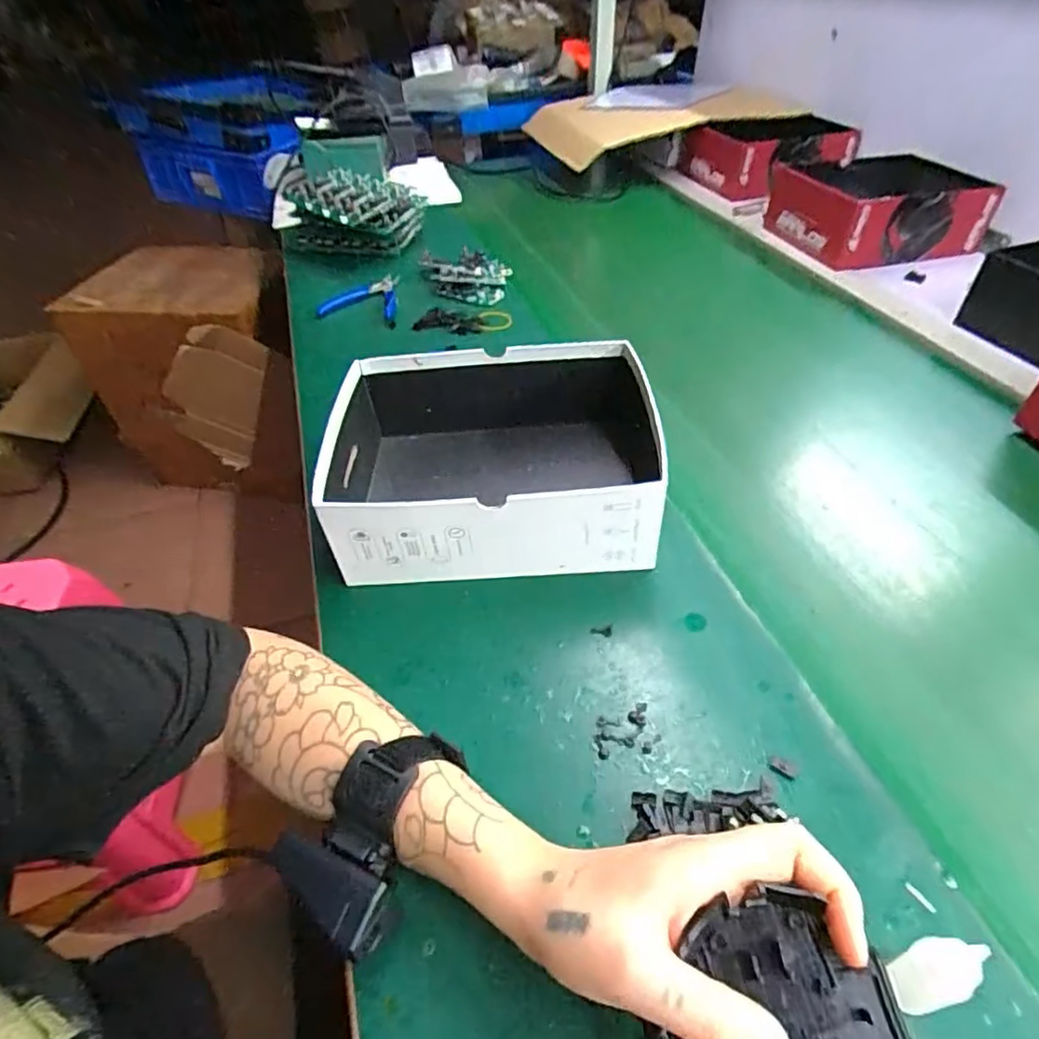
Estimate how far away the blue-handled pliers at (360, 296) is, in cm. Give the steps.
Edge pixels: (316, 308), (396, 319)
Real size across the line of sight ≈ 10.7 cm
Size in the image = √((396 − 316)² + (319 − 308)²) = 81 px
Focal length ≈ 610 px
Distance from the camera = focal length × real size ÷ size in the image = 610 × 10.7 ÷ 81 = 80.6 cm
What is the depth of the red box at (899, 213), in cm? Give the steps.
Edge pixels: (763, 219), (999, 205)
Real size across the line of sight ≈ 35.1 cm
Size in the image = √((999 − 763)² + (219 − 205)²) = 236 px
Distance from the camera = focal length × real size ÷ size in the image = 610 × 35.1 ÷ 236 = 90.7 cm
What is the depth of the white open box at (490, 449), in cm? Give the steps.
Edge pixels: (311, 483), (668, 463)
Real size across the line of sight ≈ 29.3 cm
Size in the image = √((668 − 311)² + (483 − 463)²) = 358 px
Distance from the camera = focal length × real size ÷ size in the image = 610 × 29.3 ÷ 358 = 49.9 cm
